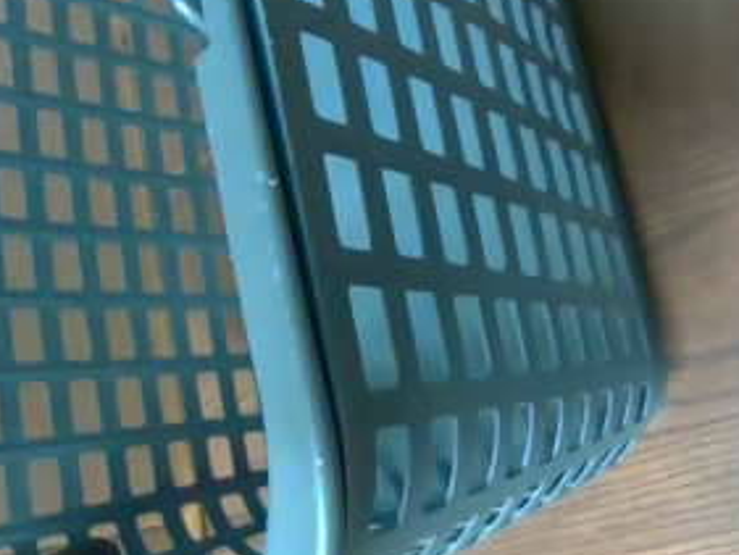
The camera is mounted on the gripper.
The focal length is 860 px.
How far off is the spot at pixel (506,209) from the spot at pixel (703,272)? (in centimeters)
15.7 centimeters.
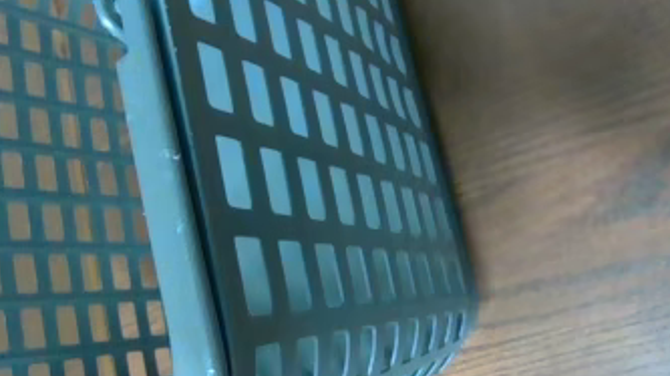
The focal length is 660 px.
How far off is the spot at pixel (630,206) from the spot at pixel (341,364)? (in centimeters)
22.1 centimeters.
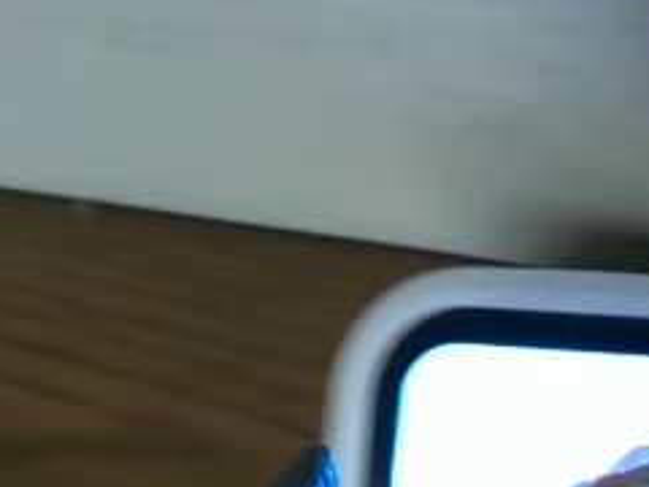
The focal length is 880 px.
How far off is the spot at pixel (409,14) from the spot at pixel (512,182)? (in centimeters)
5.8 centimeters.
